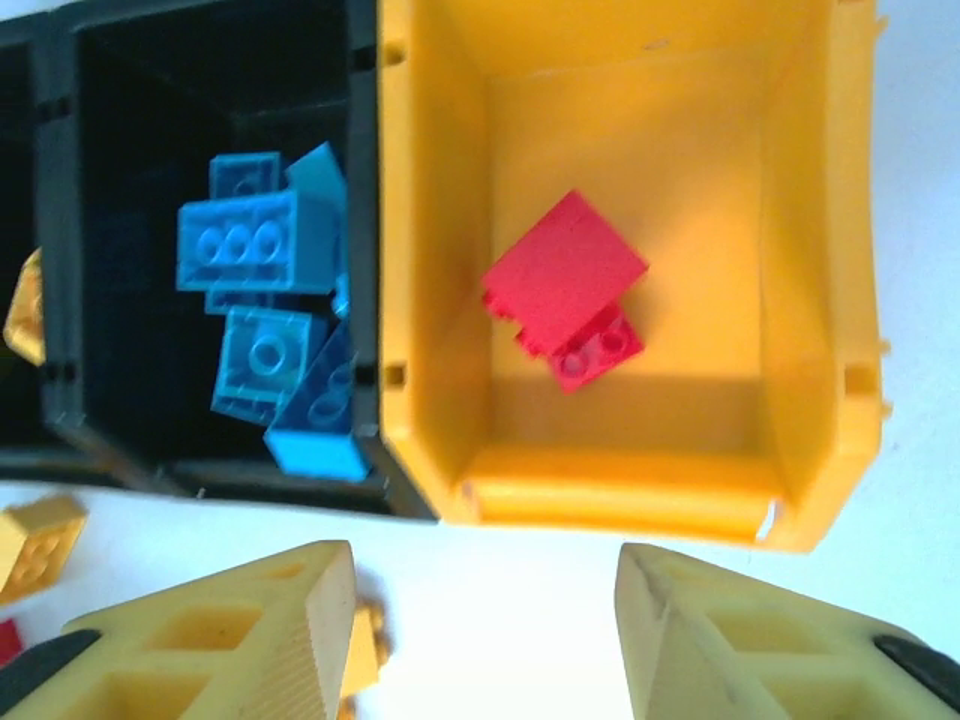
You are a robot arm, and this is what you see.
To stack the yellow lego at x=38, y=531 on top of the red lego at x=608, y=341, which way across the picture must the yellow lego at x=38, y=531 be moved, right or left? right
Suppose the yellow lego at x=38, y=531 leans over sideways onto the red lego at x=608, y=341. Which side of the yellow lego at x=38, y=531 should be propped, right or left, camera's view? right
